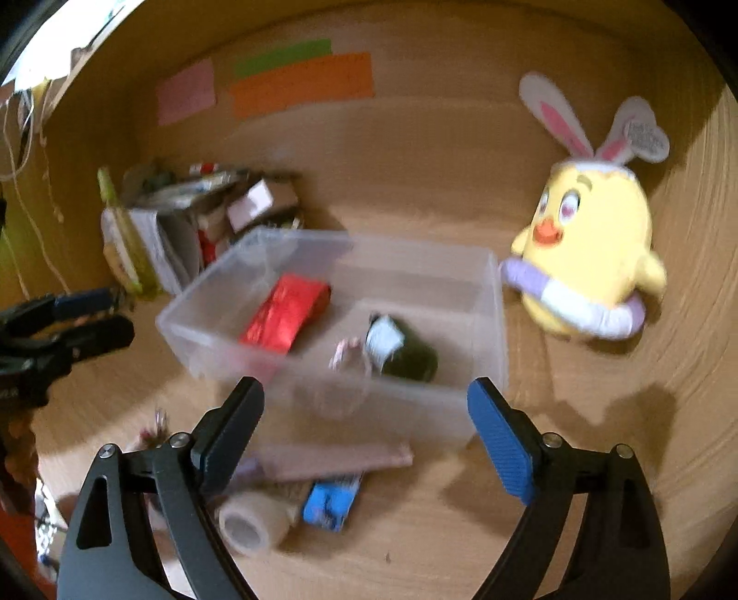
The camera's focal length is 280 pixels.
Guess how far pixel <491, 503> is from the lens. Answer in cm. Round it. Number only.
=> 14
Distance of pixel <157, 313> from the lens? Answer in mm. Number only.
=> 332
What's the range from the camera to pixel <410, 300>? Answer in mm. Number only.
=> 305
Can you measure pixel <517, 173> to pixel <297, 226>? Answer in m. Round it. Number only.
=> 0.29
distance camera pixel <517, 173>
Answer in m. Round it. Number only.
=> 0.28
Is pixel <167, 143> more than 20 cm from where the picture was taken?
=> Yep
